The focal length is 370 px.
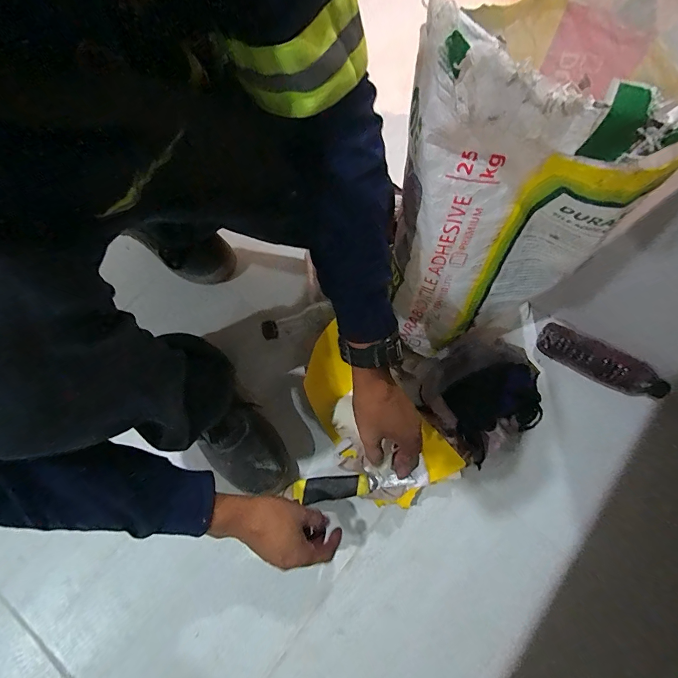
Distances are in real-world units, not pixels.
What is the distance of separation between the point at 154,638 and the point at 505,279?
2.445ft

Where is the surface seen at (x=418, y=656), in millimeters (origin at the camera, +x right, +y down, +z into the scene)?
(118, 475, 552)

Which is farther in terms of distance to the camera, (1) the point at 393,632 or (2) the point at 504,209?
(1) the point at 393,632

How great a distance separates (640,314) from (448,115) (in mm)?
511

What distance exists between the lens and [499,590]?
1.886ft

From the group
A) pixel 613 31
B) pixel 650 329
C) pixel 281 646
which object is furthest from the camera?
pixel 650 329

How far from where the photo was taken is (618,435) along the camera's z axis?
652mm

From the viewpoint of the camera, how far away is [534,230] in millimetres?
441

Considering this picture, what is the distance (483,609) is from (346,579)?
214mm

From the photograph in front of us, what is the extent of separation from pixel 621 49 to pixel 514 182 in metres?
0.187

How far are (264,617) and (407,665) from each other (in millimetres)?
225

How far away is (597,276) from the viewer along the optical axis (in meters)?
0.550

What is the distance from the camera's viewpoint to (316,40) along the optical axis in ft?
0.758

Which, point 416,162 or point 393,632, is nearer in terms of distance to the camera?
point 416,162

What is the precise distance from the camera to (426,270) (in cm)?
48.9

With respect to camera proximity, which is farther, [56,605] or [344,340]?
[56,605]

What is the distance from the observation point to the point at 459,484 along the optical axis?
0.616 meters

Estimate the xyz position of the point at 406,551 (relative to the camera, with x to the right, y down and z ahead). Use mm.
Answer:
(108, 341, 592)

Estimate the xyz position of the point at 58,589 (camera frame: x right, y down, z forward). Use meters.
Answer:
(-0.441, 0.395, 0.580)

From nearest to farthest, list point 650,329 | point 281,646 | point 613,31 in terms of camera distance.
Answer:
point 613,31 → point 281,646 → point 650,329

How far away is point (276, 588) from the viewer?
0.585 metres

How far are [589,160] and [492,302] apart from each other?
27.2cm

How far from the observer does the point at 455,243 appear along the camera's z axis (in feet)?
1.443
